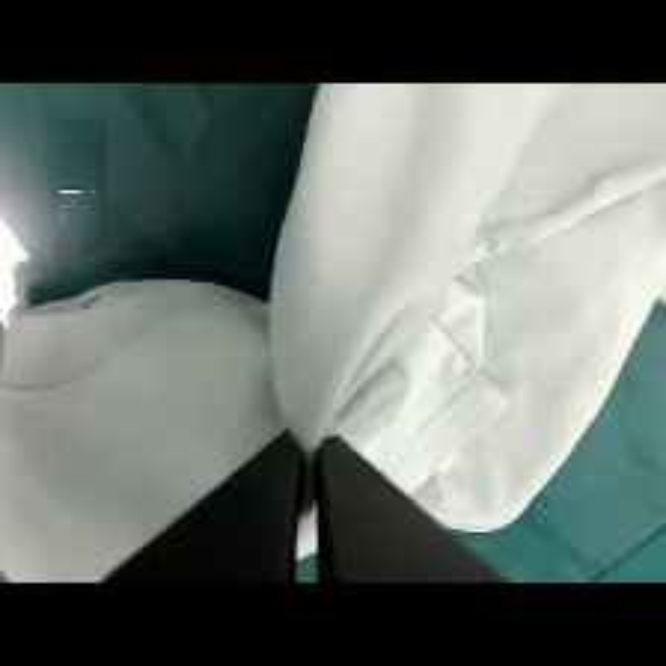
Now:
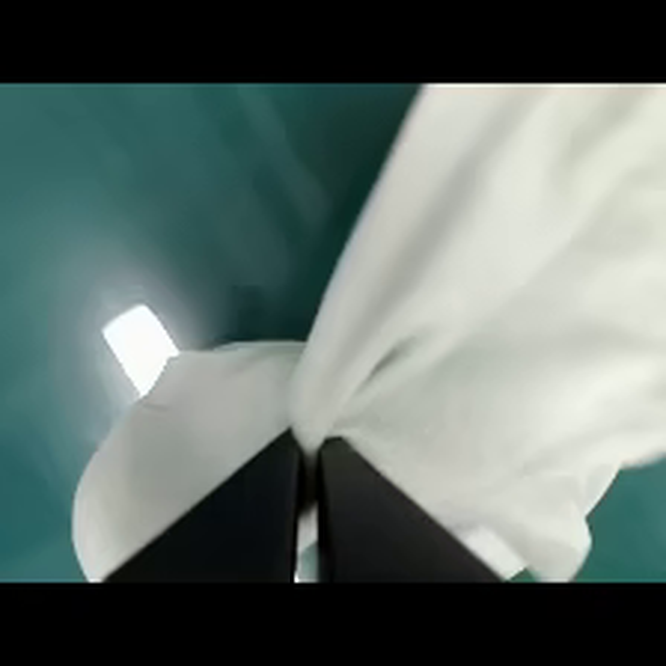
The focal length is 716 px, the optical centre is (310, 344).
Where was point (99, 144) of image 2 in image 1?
out of view
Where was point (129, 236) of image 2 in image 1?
out of view
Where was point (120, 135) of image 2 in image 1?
out of view
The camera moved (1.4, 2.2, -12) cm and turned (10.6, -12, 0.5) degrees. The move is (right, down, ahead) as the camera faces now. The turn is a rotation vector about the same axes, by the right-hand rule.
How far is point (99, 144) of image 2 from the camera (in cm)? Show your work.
In image 1: out of view, so can't triangulate
Depth ≈ 33.1 cm
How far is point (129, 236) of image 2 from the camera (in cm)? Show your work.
In image 1: out of view, so can't triangulate
Depth ≈ 33.9 cm
